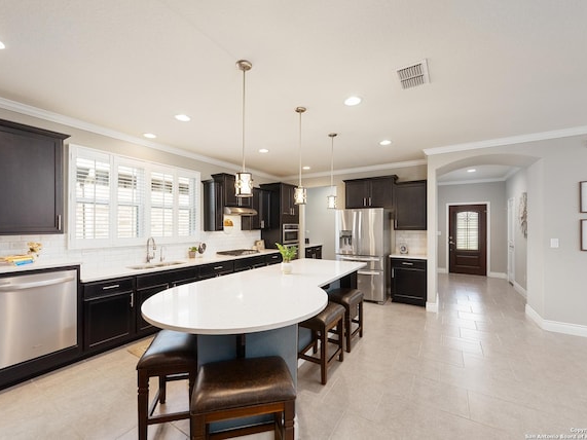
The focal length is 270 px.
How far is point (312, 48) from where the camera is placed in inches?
74.6

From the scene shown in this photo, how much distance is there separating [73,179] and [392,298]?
524 cm

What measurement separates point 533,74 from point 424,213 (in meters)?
2.95

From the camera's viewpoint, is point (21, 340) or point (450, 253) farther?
point (450, 253)

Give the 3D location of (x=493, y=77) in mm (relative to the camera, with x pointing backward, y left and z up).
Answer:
(-2287, -1673, 1191)

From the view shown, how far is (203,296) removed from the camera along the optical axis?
1.86 meters

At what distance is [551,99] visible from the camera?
8.89 feet

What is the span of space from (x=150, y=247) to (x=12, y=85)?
2283mm

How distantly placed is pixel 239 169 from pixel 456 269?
6830mm

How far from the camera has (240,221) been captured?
5546mm

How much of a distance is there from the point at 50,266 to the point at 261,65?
8.66 feet

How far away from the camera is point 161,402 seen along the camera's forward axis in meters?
2.09

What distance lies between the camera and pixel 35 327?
2351mm

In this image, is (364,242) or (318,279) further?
(364,242)

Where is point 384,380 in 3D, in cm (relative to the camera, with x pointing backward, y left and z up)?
(-248, -84, -149)

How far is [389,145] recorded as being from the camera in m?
4.25

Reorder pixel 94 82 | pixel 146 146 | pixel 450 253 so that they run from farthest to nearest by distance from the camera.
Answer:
pixel 450 253, pixel 146 146, pixel 94 82

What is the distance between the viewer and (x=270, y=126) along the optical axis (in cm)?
340

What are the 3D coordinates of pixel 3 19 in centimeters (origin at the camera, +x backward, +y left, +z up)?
(-155, 176, 122)

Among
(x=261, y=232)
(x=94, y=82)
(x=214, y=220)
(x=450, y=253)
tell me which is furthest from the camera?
(x=450, y=253)

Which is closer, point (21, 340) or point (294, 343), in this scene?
point (294, 343)

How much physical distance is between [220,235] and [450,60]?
14.0 ft

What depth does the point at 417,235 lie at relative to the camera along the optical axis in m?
5.35
